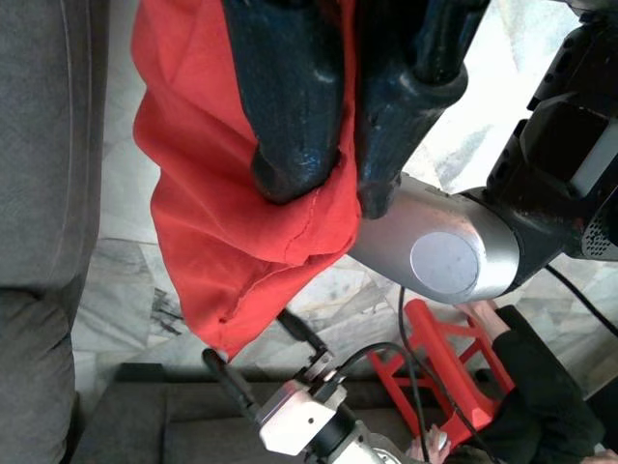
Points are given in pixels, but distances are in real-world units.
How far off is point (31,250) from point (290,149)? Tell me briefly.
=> The distance is about 53 cm.
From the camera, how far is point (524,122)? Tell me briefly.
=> I'd estimate 31 cm.
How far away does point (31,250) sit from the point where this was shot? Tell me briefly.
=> Somewhere near 46 cm.
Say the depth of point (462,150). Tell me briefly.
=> Point (462,150) sits about 104 cm away.
